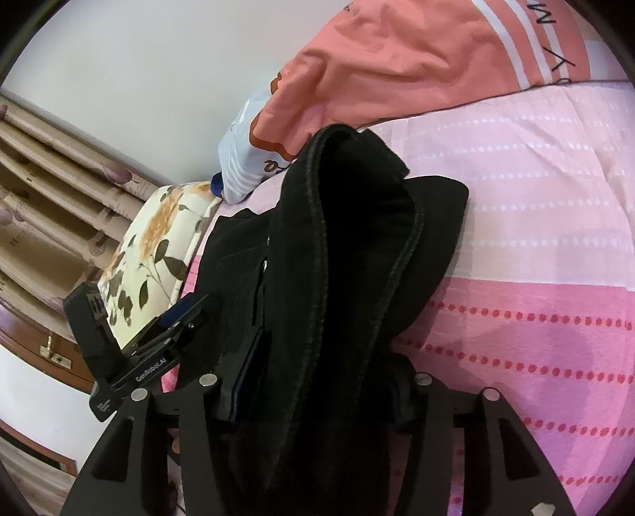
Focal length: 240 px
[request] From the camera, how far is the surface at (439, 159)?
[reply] 126 mm
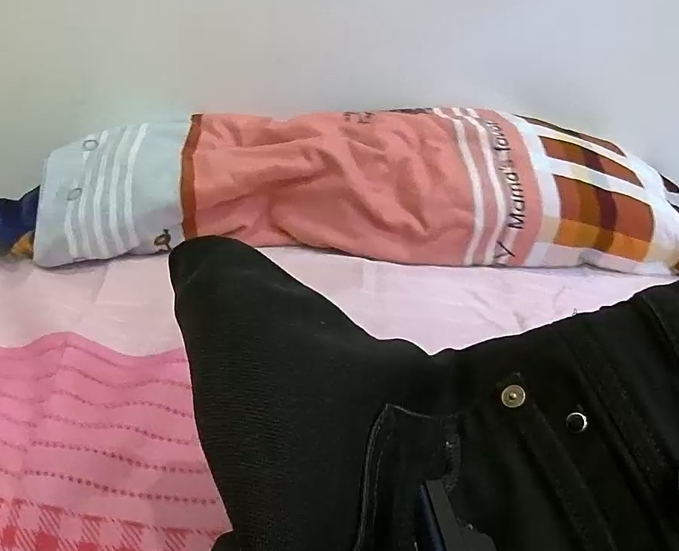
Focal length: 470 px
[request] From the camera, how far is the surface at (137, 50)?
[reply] 445 mm
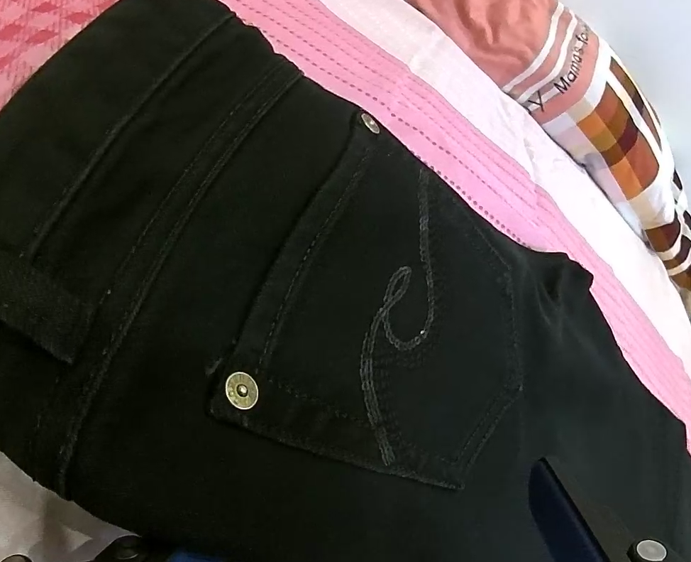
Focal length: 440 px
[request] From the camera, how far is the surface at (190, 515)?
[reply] 82 mm
